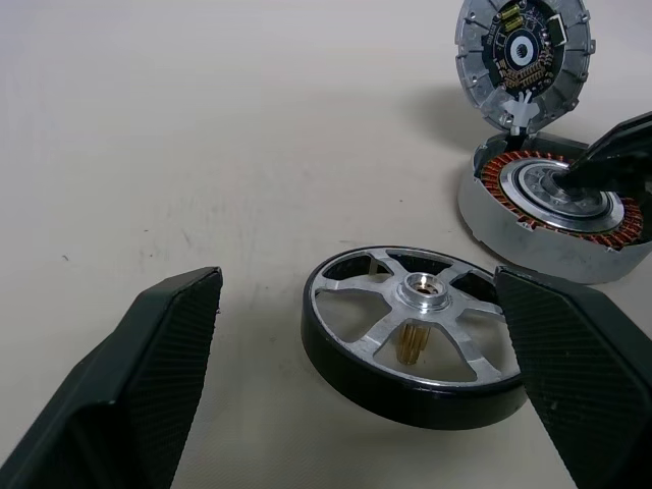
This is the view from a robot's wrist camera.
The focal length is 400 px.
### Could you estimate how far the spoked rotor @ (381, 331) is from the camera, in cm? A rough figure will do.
13 centimetres

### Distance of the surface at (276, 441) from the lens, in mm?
125 millimetres

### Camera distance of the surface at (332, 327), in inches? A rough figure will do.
6 inches

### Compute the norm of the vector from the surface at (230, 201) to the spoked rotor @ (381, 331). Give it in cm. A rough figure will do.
12 centimetres

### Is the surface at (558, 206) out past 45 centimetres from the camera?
no

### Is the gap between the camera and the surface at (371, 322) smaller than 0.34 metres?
yes

